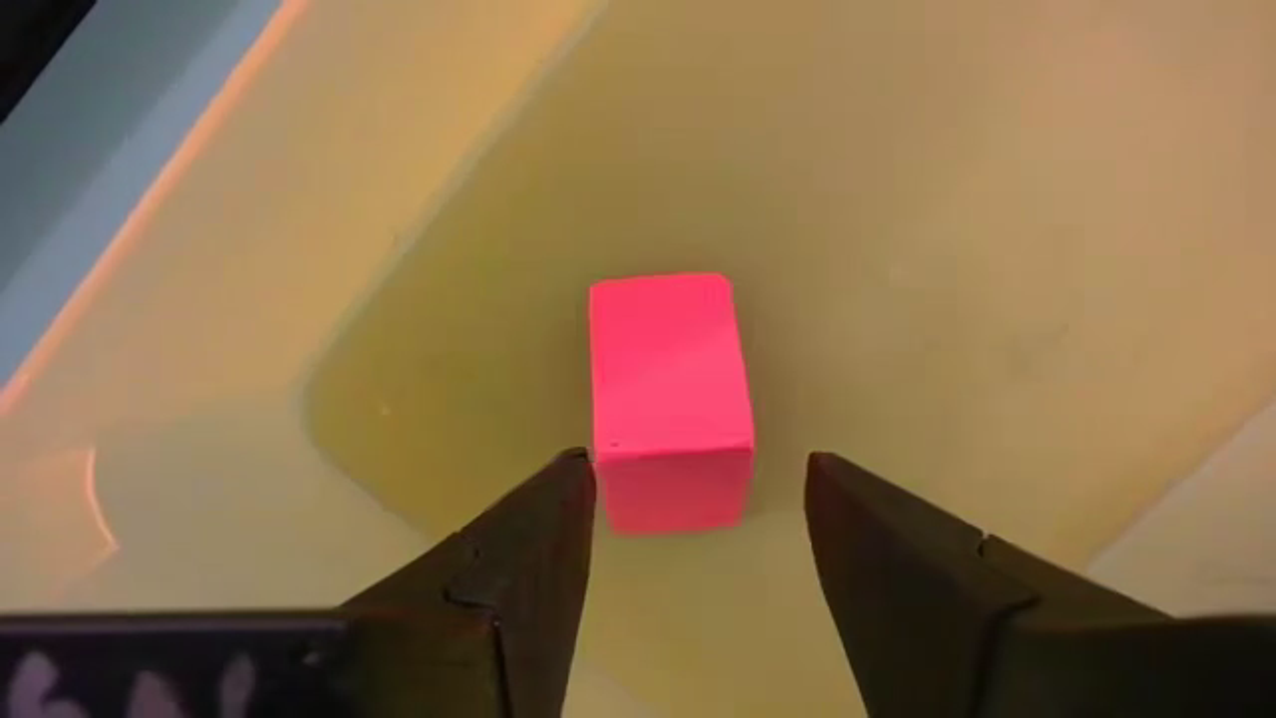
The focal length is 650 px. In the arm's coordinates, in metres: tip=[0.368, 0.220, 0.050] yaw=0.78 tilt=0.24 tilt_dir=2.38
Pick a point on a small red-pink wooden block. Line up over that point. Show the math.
Small red-pink wooden block: at (670, 399)
Where the gripper would land: (701, 470)
Error right in the image ≈ -0.005 m
Error up in the image ≈ 0.012 m
Image right, in the arm's axes = (cos(yaw), sin(yaw)) = (cos(0.78), sin(0.78)) = (0.711, 0.703)
Image up, in the arm's axes = (-sin(yaw), cos(yaw)) = (-0.703, 0.711)
Move = error right · image right + error up · image up = -0.005 · (0.711, 0.703) + 0.012 · (-0.703, 0.711) = (-0.012, 0.005) m
New position = tip + move = (0.368, 0.220) + (-0.012, 0.005) = (0.356, 0.225) m
Distance to move = √((-0.012)² + 0.005²) = 0.013 m
Lined up before the move (within 0.02 m)? 0.013 < 0.02, so yes
